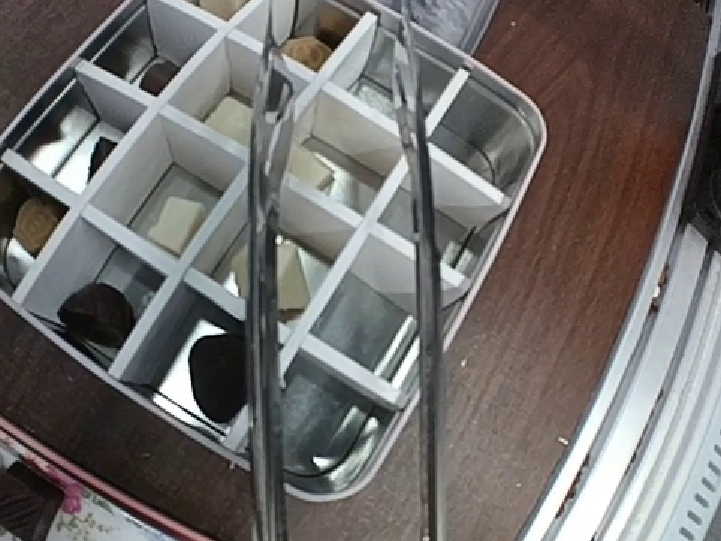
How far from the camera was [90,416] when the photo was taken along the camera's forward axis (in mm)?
187

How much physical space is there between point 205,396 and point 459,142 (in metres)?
0.166

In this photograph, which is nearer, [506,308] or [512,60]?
[506,308]

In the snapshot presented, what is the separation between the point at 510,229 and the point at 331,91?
117 millimetres

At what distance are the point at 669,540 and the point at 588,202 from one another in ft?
0.664

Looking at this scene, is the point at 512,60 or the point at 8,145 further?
the point at 512,60

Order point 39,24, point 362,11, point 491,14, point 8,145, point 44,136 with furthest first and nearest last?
point 491,14 > point 39,24 > point 362,11 > point 44,136 > point 8,145

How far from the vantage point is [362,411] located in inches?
8.17

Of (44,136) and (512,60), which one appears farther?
(512,60)

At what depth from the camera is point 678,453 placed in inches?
9.40

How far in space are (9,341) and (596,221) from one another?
305mm

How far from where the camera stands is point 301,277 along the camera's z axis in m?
0.202

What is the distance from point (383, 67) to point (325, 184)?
0.227ft

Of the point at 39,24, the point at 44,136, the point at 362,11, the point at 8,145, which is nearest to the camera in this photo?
the point at 8,145

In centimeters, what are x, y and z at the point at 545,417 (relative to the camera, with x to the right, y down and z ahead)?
(9.2, 7.1, 22.9)

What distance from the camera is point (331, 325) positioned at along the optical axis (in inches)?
8.45

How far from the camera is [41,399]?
0.184 metres

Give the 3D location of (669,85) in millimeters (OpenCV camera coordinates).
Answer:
(228, -141, 311)

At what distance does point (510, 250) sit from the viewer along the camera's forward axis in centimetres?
24.6

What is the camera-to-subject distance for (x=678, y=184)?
287 mm

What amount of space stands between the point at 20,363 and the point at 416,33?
225 mm

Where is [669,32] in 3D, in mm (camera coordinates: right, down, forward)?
(251, -199, 330)

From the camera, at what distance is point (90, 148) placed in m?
0.208
